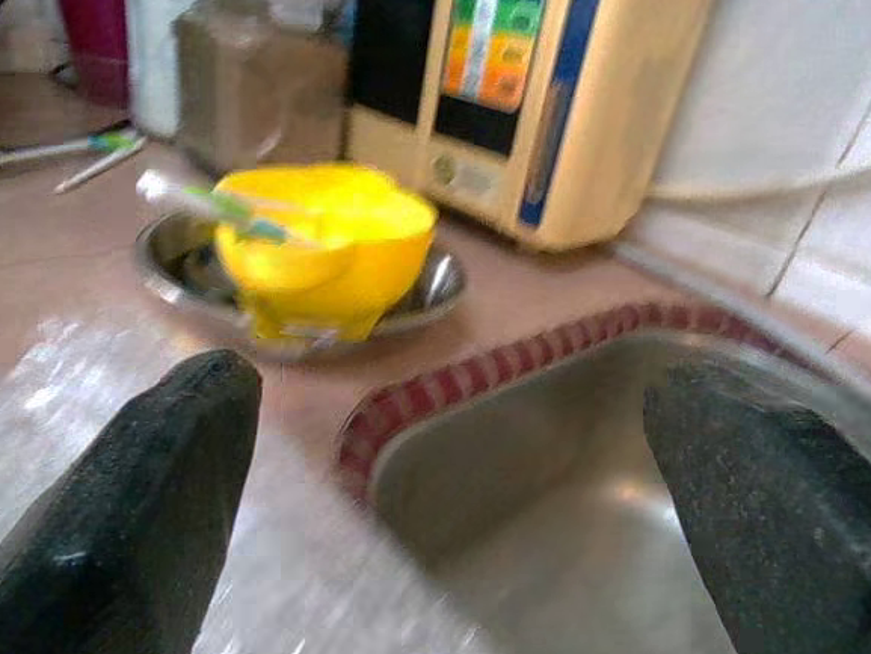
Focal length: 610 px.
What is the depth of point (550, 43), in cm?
35.0
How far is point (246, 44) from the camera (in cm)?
40.9
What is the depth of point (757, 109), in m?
0.42
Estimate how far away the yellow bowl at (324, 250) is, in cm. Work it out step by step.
Physical size: about 9.3 cm
Opposite edges: (216, 248), (426, 253)
Size in pixels = sqrt((426 - 216)^2 + (253 - 248)^2) = 210 px
Distance = focal length * physical size / size in pixels = 610 * 9.3 / 210 = 27.0 cm
